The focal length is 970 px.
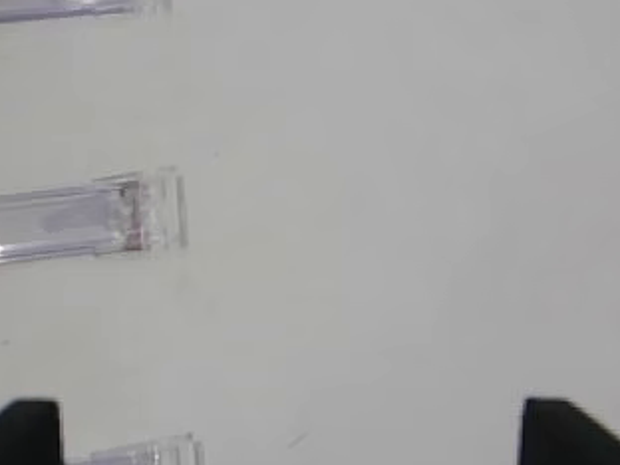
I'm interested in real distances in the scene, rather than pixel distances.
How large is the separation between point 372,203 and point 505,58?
10.9cm

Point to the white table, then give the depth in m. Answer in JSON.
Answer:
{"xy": [446, 114], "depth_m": 0.441}

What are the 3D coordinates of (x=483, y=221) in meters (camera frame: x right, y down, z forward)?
(0.072, -0.004, 0.403)

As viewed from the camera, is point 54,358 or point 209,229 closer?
point 54,358

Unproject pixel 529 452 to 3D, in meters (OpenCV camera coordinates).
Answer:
(0.026, 0.026, 0.114)

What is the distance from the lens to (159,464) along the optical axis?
336 millimetres

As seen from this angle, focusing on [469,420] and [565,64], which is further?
[565,64]

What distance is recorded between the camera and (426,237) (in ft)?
1.306

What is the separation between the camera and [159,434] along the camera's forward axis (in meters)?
0.344

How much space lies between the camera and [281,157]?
1.393 ft

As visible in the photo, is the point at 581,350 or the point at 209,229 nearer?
the point at 581,350

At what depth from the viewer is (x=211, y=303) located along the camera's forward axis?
37.8 centimetres

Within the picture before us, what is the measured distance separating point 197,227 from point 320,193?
54mm

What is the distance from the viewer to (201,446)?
0.341 m

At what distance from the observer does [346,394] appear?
1.161 feet

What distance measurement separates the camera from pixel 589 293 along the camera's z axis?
38.2 cm

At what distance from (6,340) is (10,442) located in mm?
280

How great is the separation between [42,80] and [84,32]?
3.6 centimetres
